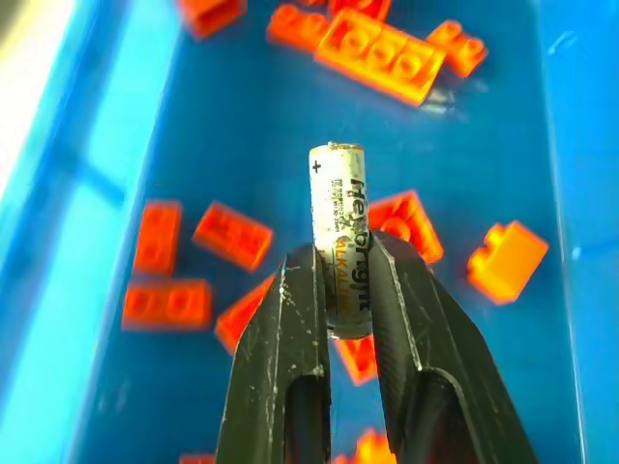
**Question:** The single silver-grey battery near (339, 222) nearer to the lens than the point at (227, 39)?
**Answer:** yes

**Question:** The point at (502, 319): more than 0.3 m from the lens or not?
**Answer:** no

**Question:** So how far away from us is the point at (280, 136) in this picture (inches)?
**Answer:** approx. 7.4 in

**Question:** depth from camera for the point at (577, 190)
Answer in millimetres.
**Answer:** approx. 174 mm

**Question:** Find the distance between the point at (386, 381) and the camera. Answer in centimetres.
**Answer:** approx. 7.2 cm

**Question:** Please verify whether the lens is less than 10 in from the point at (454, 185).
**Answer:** yes

